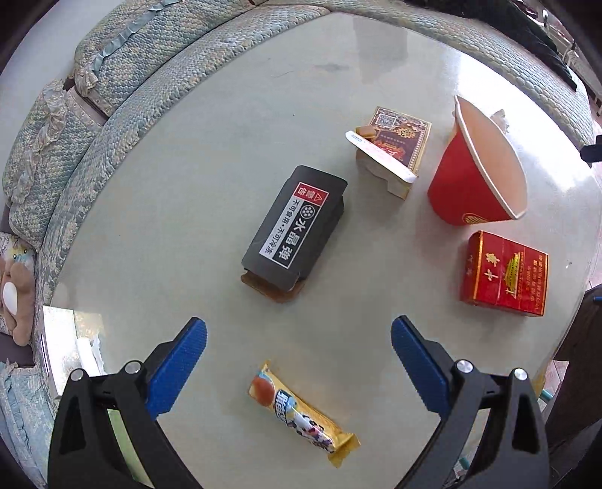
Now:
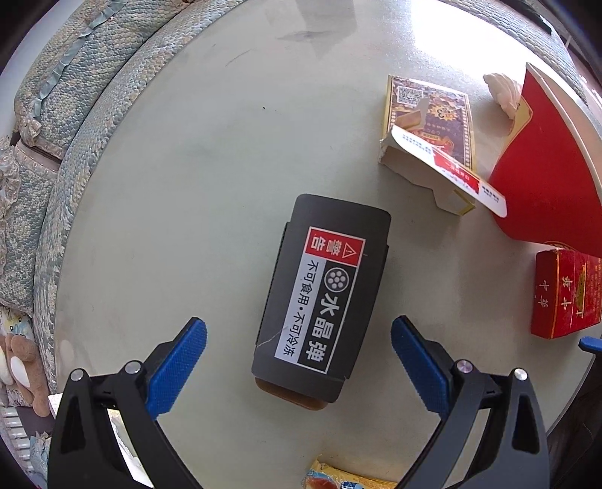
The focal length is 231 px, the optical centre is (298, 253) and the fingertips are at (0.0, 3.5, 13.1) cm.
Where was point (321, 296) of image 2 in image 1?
[296, 219]
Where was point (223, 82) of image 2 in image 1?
[268, 90]
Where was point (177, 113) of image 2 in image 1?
[228, 105]
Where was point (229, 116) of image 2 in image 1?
[268, 115]
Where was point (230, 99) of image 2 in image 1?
[271, 103]
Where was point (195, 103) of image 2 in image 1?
[244, 101]
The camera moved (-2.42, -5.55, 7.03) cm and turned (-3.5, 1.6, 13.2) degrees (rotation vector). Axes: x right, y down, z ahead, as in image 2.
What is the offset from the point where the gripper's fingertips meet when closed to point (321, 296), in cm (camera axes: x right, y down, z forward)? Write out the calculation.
Same point in image 1: (296, 219)
Lens distortion: small
Corrected for the turn = (296, 219) rotated by (3.5, -1.6, -13.2) degrees = (280, 207)
Parallax in y = 207 - 296 = -89 px
Pixels from centre = 207 - 253 = -46 px
Depth = (focal length * move down - pixels from centre * move ahead) / parallax = (231 * (-5.55) - (-46) * 7.03) / (-89) = (-1282.05 - (-323.38)) / (-89) = -958.67 / (-89) = 10.8 cm
Right of the camera = (x - centre x) * depth / focal length = (321 - 298) * 10.8 / 231 = 1.1 cm
Down from the camera = (y - centre y) * depth / focal length = (296 - 253) * 10.8 / 231 = 2.0 cm
Offset = (right, down, depth) - fingertips = (1.1, 2.0, 10.8) - (0.0, 3.5, 13.1) = (1.1, -1.5, -2.3) cm
Between the fingers? no
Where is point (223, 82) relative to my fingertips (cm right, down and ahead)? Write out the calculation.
Same point in image 1: (268, 90)
Lens distortion: too large to triangulate
Depth ≈ 18.0 cm
Right of the camera ≈ -7.7 cm
Down from the camera ≈ -17.6 cm
Offset = (right, down, depth) - fingertips = (-7.7, -17.6, 18.0) - (0.0, 3.5, 13.1) = (-7.7, -21.1, 4.9) cm
Between the fingers? no
